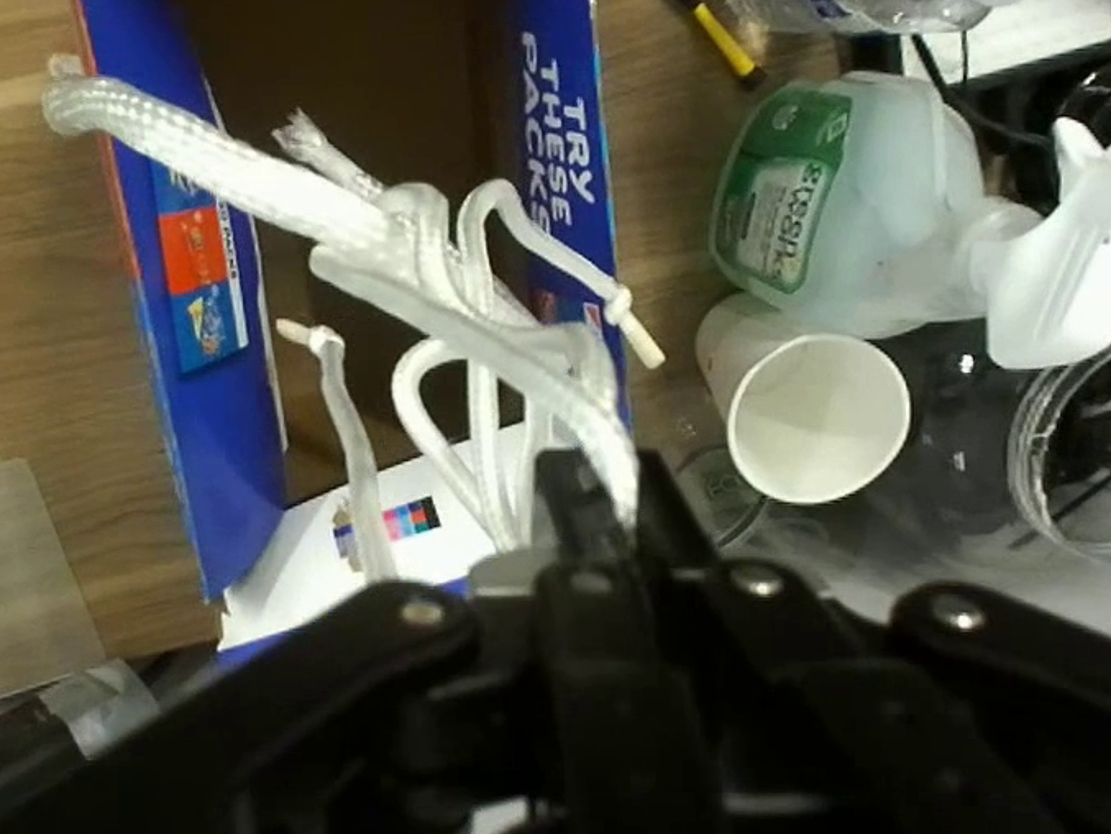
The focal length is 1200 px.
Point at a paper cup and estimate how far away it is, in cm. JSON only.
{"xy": [808, 386], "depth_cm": 59.4}
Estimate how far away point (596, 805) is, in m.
0.087
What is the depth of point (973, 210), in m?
0.484
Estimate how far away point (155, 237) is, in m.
0.403
